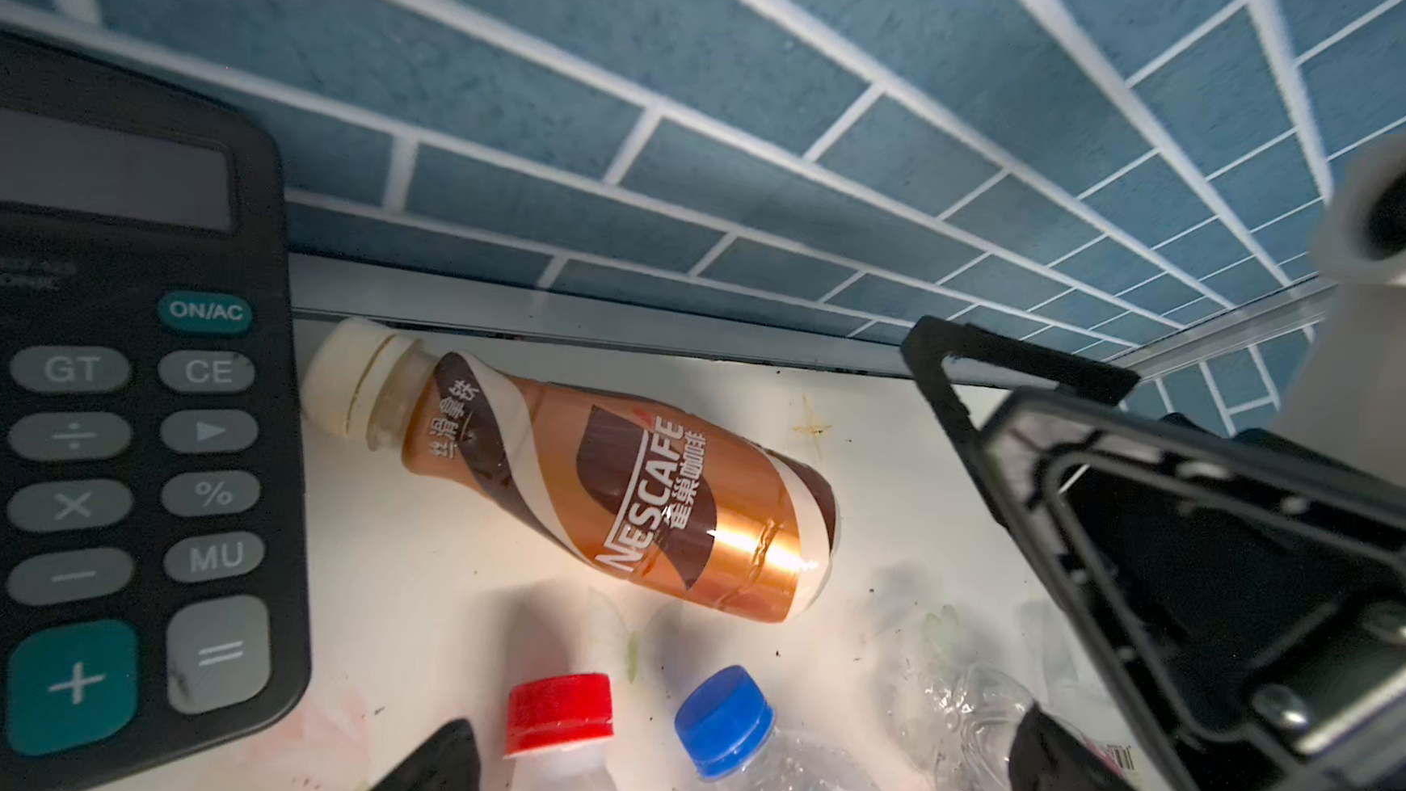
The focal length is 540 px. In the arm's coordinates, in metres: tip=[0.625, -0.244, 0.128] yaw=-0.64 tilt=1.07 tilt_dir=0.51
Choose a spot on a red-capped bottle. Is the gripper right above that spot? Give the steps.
Red-capped bottle: pixel (557, 734)
Spot straight below the gripper: (561, 734)
Gap right in the image ~ 0.000 m
Gap up in the image ~ 0.000 m
Image right, in the arm's axes = (cos(yaw), sin(yaw)) = (cos(-0.64), sin(-0.64)) = (0.802, -0.597)
Image up, in the arm's axes = (-sin(yaw), cos(yaw)) = (0.597, 0.802)
Move = gap right * image right + gap up * image up = 0.000 * (0.802, -0.597) + 0.000 * (0.597, 0.802) = (0.000, 0.000) m
Goal = tip + move = (0.625, -0.244) + (0.000, 0.000) = (0.625, -0.244) m
Distance to move = sqrt(0.000**2 + 0.000**2) = 0.000 m
Lined up (within 0.02 m)? 0.000 < 0.02, so yes
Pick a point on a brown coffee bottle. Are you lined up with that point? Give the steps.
Brown coffee bottle: pixel (608, 491)
Spot straight below the gripper: (561, 734)
Gap right in the image ~ -0.003 m
Gap up in the image ~ 0.059 m
Image right, in the arm's axes = (cos(yaw), sin(yaw)) = (cos(-0.64), sin(-0.64)) = (0.802, -0.597)
Image up, in the arm's axes = (-sin(yaw), cos(yaw)) = (0.597, 0.802)
Move = gap right * image right + gap up * image up = -0.003 * (0.802, -0.597) + 0.059 * (0.597, 0.802) = (0.033, 0.049) m
Goal = tip + move = (0.625, -0.244) + (0.033, 0.049) = (0.658, -0.195) m
Distance to move = sqrt(0.033**2 + 0.049**2) = 0.059 m
Lined up (within 0.02 m)? 0.059 >= 0.02, so no
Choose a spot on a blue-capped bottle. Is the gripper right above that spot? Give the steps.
Blue-capped bottle: pixel (725, 721)
Spot straight below the gripper: (561, 734)
Gap right in the image ~ 0.051 m
Gap up in the image ~ 0.002 m
Image right, in the arm's axes = (cos(yaw), sin(yaw)) = (cos(-0.64), sin(-0.64)) = (0.802, -0.597)
Image up, in the arm's axes = (-sin(yaw), cos(yaw)) = (0.597, 0.802)
Move = gap right * image right + gap up * image up = 0.051 * (0.802, -0.597) + 0.002 * (0.597, 0.802) = (0.042, -0.029) m
Goal = tip + move = (0.625, -0.244) + (0.042, -0.029) = (0.667, -0.273) m
Distance to move = sqrt(0.042**2 + (-0.029)**2) = 0.051 m
Lined up (within 0.02 m)? 0.051 >= 0.02, so no
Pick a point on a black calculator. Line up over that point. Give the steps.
Black calculator: pixel (147, 433)
Spot straight below the gripper: (561, 734)
Gap right in the image ~ -0.104 m
Gap up in the image ~ 0.060 m
Image right, in the arm's axes = (cos(yaw), sin(yaw)) = (cos(-0.64), sin(-0.64)) = (0.802, -0.597)
Image up, in the arm's axes = (-sin(yaw), cos(yaw)) = (0.597, 0.802)
Move = gap right * image right + gap up * image up = -0.104 * (0.802, -0.597) + 0.060 * (0.597, 0.802) = (-0.048, 0.110) m
Goal = tip + move = (0.625, -0.244) + (-0.048, 0.110) = (0.577, -0.134) m
Distance to move = sqrt((-0.048)**2 + 0.110**2) = 0.120 m
Lined up already (within 0.02 m)? 0.120 >= 0.02, so no
